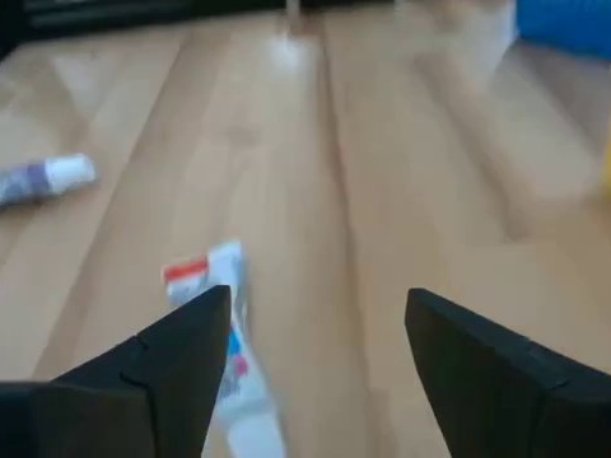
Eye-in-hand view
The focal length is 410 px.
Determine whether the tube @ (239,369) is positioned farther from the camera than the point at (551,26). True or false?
False
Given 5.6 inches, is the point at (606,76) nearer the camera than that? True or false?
False
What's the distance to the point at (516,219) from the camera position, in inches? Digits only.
7.9
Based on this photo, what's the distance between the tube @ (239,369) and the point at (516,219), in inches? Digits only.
5.8
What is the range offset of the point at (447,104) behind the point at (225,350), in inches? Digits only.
6.9
